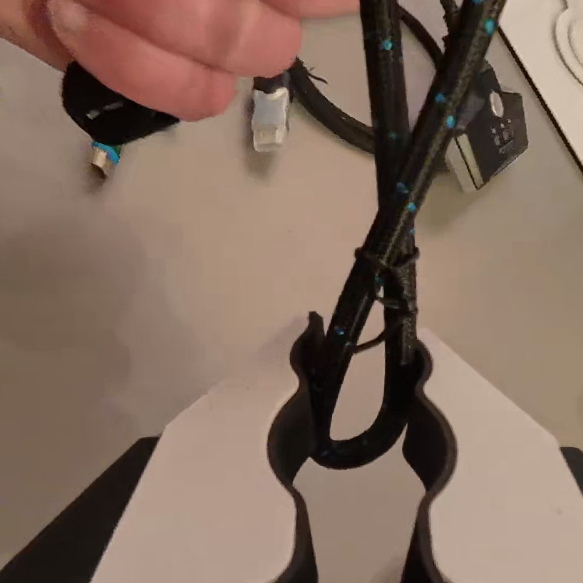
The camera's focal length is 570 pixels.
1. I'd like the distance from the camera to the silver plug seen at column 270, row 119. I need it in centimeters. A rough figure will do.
32 cm
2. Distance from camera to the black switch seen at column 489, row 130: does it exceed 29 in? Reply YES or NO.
NO
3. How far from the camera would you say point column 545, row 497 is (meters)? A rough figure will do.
0.08 m
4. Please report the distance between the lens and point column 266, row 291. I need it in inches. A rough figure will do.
12 in
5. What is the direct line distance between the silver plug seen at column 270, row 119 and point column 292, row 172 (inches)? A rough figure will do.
1 in
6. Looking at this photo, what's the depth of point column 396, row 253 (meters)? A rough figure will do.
0.11 m
